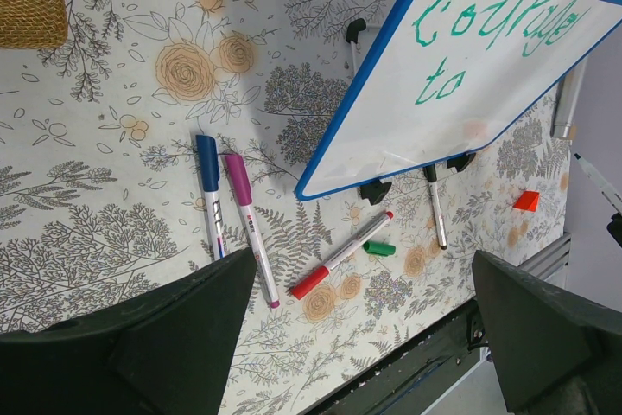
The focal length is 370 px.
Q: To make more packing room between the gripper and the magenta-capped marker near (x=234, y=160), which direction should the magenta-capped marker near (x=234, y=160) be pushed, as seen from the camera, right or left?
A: Left.
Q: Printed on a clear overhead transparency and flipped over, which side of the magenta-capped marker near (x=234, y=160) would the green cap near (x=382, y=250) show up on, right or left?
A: Left.
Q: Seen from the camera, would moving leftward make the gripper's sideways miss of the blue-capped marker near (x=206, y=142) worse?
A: No.
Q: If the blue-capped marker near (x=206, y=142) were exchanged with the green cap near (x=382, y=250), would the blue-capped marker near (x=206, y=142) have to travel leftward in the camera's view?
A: No.
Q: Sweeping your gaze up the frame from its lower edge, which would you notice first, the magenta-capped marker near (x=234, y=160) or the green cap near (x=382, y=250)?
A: The green cap.
